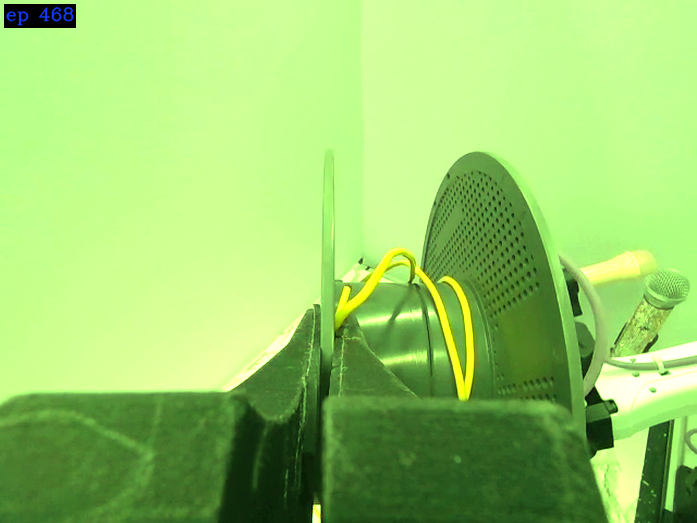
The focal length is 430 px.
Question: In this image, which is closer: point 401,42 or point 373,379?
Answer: point 373,379

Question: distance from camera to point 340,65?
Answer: 81.9 cm

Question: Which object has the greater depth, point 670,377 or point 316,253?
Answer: point 316,253

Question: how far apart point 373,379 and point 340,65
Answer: 84.0 cm

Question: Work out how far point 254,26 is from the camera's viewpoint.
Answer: 62.2 cm

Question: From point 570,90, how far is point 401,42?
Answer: 31.5 cm

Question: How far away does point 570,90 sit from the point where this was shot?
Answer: 67.9 cm

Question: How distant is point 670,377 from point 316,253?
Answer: 71.8 cm

